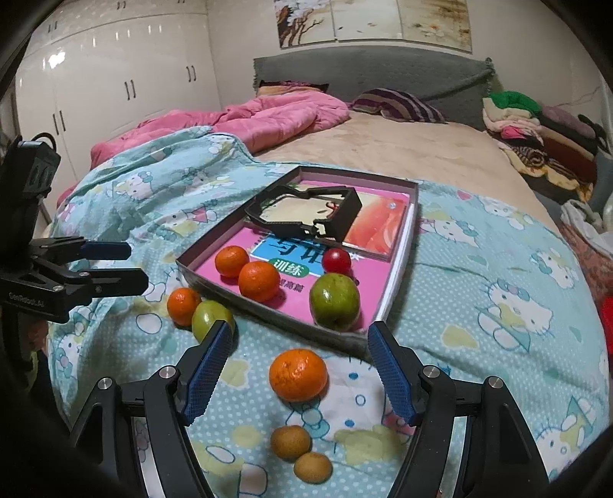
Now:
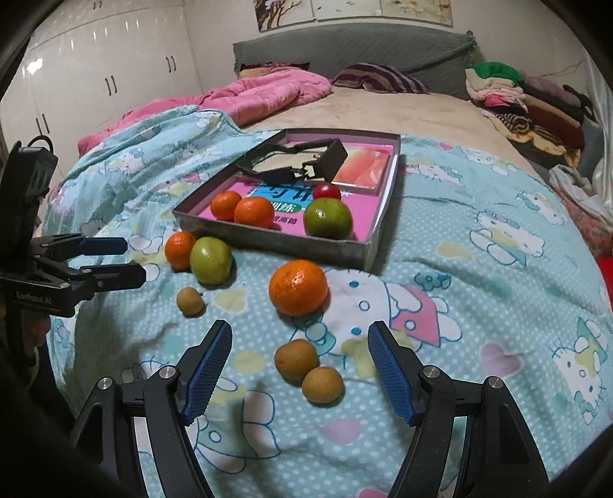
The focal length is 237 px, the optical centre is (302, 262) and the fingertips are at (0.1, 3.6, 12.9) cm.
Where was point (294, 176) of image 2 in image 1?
[304, 232]
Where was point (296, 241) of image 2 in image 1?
[300, 325]
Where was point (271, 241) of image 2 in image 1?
[275, 318]
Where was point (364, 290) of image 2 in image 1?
[362, 383]
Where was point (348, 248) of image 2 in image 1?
[351, 341]
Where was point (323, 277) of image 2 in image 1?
[324, 367]
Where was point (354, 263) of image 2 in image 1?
[356, 352]
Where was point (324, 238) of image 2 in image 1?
[328, 328]
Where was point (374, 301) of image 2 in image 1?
[370, 397]
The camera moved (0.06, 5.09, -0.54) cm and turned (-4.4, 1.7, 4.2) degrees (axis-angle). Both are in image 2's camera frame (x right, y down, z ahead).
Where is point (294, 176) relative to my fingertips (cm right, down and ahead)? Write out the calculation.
Same point in image 1: (304, 232)
Lens distortion: too large to triangulate
Estimated depth ≈ 28.2 cm
Right of the camera ≈ -1.0 cm
Down from the camera ≈ -10.8 cm
From the fingertips = (right, down, depth) - fingertips = (-1.0, -10.8, 28.2) - (0.1, 3.6, 12.9) = (-1.1, -14.4, 15.3) cm
Is that point where the fingertips would close? no
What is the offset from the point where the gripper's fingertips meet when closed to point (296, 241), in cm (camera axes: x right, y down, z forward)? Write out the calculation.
Same point in image 1: (300, 325)
Lens distortion: small
Corrected for the turn = (300, 325) rotated by (4.4, -1.7, -4.2) degrees = (297, 306)
Parallax in y = 306 - 241 = 65 px
Pixels from centre = 306 - 262 = 44 px
Depth = (focal length * move down - pixels from centre * move ahead) / parallax = (237 * 5.09 - 44 * (-0.54)) / 65 = (1206.33 - (-23.76)) / 65 = 1230.09 / 65 = 18.9 cm
Right of the camera = (x - centre x) * depth / focal length = (296 - 302) * 18.9 / 237 = -0.5 cm
Down from the camera = (y - centre y) * depth / focal length = (241 - 262) * 18.9 / 237 = -1.7 cm
From the fingertips = (right, down, depth) - fingertips = (-0.5, -1.7, 18.9) - (0.1, 3.6, 12.9) = (-0.6, -5.3, 6.0) cm
Is that point where the fingertips would close? no
